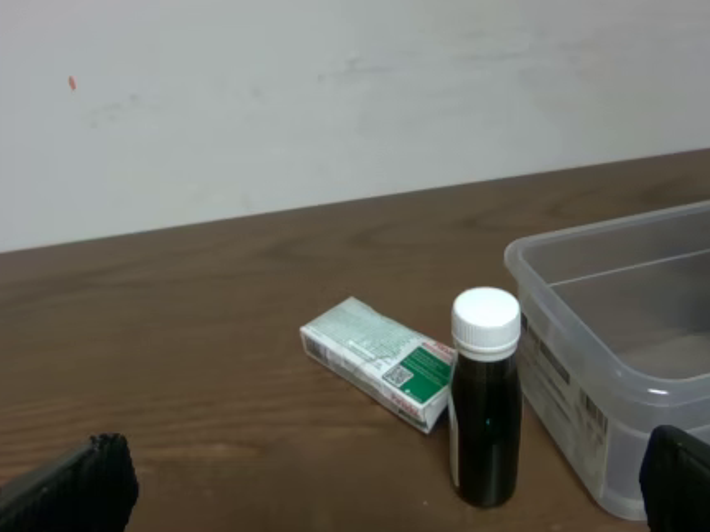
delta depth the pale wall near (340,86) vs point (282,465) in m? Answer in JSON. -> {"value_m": 0.253}
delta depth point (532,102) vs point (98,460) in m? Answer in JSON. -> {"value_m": 0.505}
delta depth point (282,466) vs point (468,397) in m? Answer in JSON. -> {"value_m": 0.067}
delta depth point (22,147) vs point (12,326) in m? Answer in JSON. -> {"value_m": 0.085}
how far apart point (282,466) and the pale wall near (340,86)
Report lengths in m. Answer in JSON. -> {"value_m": 0.397}
